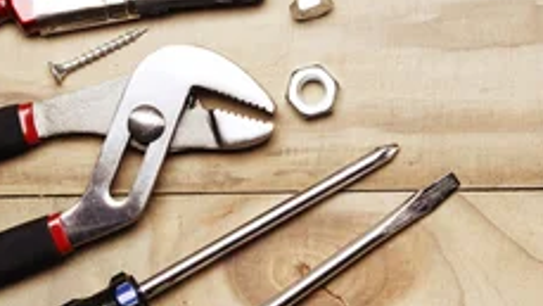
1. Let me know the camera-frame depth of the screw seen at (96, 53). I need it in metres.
0.788 metres.
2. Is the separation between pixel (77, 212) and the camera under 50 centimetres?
No.
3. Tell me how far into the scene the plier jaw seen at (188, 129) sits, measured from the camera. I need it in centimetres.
Close to 77.3 centimetres.
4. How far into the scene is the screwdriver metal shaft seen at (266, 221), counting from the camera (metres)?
0.769 metres.
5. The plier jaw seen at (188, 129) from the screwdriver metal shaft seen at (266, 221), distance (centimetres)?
I get 4.1 centimetres.
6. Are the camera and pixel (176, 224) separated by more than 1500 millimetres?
No.
